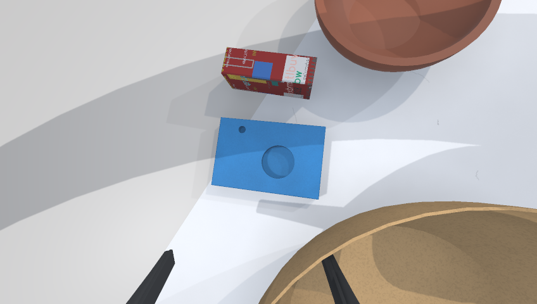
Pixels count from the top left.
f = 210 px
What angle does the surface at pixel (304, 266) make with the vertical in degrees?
1
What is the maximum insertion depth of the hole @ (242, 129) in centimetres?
0.5
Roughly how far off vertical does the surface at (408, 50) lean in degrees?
60
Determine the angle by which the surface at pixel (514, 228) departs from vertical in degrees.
16
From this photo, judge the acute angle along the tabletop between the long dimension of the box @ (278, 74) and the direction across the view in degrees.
11
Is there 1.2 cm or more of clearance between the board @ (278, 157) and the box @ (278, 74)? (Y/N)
Y
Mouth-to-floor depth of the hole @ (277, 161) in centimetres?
0.5
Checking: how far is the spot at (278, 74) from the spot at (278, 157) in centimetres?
5.8
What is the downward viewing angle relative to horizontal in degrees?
81
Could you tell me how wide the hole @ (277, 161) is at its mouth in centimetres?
2.4
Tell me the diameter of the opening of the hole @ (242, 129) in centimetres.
0.6
